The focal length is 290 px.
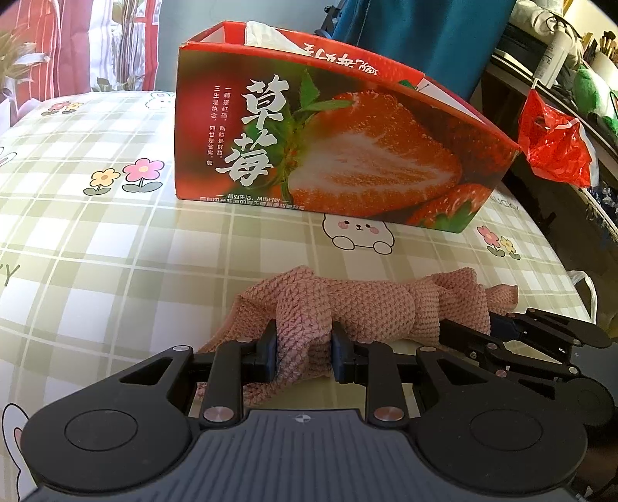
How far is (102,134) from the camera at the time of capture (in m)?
0.252

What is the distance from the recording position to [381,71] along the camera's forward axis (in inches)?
13.15

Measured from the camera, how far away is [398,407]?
61 millimetres

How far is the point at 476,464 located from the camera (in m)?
0.039

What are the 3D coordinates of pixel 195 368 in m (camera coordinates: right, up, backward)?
(-0.036, -0.036, -0.087)

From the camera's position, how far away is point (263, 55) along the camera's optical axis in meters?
0.139

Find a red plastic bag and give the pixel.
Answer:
(552, 147)

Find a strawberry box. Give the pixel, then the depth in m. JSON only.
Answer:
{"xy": [328, 155], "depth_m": 0.201}

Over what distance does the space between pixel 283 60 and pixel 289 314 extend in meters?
0.145

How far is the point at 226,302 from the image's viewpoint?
17.2 centimetres

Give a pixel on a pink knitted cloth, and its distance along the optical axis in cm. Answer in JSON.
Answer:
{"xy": [359, 301], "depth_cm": 15.6}

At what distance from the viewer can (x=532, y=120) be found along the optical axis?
296 millimetres

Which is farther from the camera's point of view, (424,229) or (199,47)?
(424,229)

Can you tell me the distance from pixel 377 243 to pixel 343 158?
3.24 inches

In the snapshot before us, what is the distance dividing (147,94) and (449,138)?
1.384ft

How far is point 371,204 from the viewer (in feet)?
0.812

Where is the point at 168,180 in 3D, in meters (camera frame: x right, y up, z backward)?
(-0.120, 0.070, -0.228)

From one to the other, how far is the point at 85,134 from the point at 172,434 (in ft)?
1.164

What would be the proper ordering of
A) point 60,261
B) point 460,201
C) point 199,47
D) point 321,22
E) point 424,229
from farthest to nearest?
point 321,22 > point 424,229 > point 460,201 > point 60,261 > point 199,47
